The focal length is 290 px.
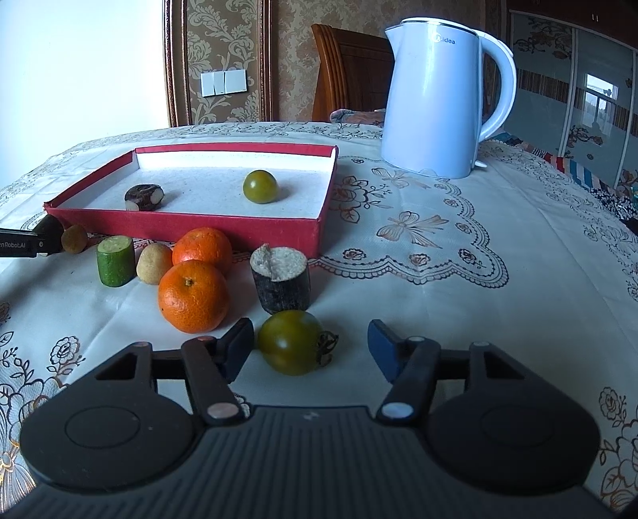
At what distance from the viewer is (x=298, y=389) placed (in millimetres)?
137

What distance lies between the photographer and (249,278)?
20.7 cm

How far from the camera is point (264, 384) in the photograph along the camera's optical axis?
0.139 metres

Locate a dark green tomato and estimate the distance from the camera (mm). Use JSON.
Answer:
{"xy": [291, 341], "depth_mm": 132}

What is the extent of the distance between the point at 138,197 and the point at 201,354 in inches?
9.89

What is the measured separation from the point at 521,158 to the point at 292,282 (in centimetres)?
68.9

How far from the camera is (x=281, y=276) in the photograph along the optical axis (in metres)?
0.166

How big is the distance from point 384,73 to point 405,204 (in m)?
1.315

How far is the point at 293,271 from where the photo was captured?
0.561 ft

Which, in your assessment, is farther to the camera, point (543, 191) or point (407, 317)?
point (543, 191)

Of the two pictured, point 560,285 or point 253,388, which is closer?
point 253,388

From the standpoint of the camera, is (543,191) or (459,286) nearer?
(459,286)

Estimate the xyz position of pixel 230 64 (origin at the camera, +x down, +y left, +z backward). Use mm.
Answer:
(-686, 291, -902)

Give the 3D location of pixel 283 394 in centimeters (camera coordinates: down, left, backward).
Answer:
(7.0, 1.3, -13.4)

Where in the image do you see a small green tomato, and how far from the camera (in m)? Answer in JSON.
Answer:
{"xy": [260, 187], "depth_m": 0.278}

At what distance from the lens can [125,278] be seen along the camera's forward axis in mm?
196

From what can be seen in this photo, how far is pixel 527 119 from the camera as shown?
2.477 metres

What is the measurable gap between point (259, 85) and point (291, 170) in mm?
862

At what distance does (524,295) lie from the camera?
188mm
